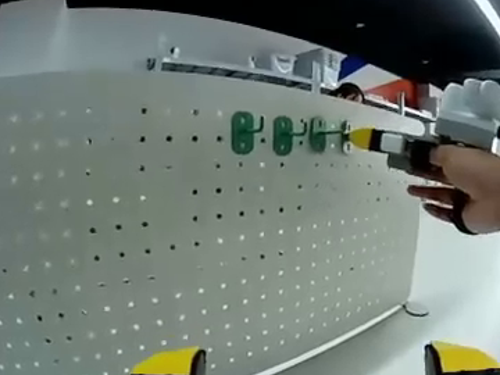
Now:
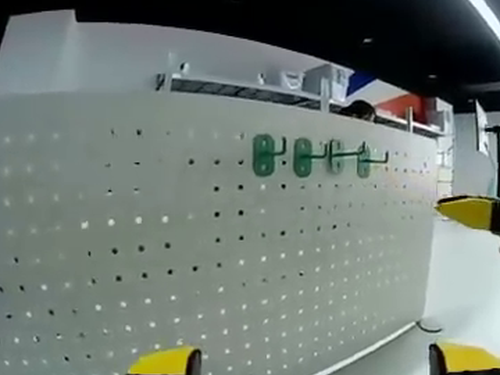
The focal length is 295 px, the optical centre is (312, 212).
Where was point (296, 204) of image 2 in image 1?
[275, 183]
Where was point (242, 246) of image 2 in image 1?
[220, 225]
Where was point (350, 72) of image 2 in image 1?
[342, 57]
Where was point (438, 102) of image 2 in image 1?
[430, 88]
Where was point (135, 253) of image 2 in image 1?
[114, 233]
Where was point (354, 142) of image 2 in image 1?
[338, 120]
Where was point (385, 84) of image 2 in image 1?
[377, 69]
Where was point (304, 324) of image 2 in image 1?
[285, 305]
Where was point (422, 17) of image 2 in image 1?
[416, 3]
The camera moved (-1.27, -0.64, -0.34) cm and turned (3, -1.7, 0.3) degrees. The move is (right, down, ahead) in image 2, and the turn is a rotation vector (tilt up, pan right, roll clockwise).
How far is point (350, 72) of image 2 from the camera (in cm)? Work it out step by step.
In image 1: (342, 57)
Lens distortion: too large to triangulate
Depth ≈ 383.7 cm
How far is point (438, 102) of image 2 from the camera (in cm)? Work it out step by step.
In image 1: (430, 88)
Lens distortion: too large to triangulate
Depth ≈ 464.0 cm
